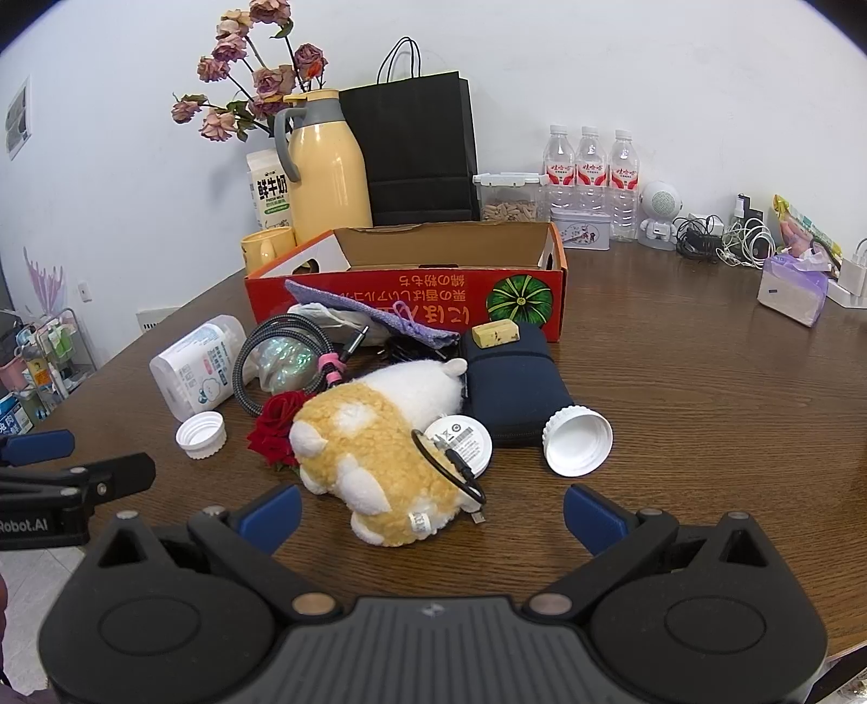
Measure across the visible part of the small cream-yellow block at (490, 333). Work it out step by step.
Physical size ≈ 3.5 cm
Opposite edges: (473, 338), (517, 327)
Size in pixels = √((517 − 473)² + (338 − 327)²) = 45 px
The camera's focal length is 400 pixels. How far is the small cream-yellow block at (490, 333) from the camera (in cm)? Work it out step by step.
Depth = focal length × physical size / size in pixels = 400 × 3.5 / 45 = 31.1 cm
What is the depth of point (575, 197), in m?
0.665
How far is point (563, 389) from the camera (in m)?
0.260
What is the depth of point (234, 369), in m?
0.301
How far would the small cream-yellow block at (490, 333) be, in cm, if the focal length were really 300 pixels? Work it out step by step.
Depth = focal length × physical size / size in pixels = 300 × 3.5 / 45 = 23.3 cm
